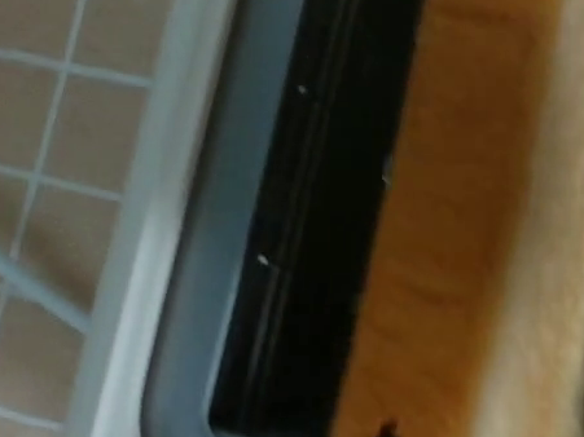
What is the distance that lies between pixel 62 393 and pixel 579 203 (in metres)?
0.25

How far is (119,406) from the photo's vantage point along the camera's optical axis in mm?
202

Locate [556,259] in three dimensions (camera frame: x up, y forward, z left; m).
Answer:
(-0.005, 0.156, -0.034)

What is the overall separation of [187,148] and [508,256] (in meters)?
0.08

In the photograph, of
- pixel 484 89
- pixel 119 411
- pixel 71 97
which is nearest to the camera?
pixel 484 89

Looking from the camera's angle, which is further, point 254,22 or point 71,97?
point 71,97

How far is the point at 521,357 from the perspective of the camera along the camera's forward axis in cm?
15.1

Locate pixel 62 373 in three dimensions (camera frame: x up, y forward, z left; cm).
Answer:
(-5.1, 38.0, 7.5)

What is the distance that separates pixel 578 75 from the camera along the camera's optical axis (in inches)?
6.04

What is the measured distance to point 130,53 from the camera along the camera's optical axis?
0.39 meters

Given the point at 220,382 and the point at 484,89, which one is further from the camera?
the point at 220,382

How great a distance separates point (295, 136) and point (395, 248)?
0.06m

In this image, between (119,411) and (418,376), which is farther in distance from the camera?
(119,411)

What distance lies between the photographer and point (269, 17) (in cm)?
20.5

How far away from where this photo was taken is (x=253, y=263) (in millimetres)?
205

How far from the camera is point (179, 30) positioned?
0.694ft

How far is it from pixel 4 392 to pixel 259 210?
0.21 m

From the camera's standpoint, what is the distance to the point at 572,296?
16.3 cm

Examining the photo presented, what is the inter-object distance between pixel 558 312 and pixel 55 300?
24.8 cm

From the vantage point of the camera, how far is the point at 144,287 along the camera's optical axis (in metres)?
0.20

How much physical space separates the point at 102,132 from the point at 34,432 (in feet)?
0.34

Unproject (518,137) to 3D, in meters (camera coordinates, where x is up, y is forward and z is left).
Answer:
(0.010, 0.145, -0.028)

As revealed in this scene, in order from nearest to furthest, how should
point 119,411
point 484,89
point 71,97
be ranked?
point 484,89 < point 119,411 < point 71,97
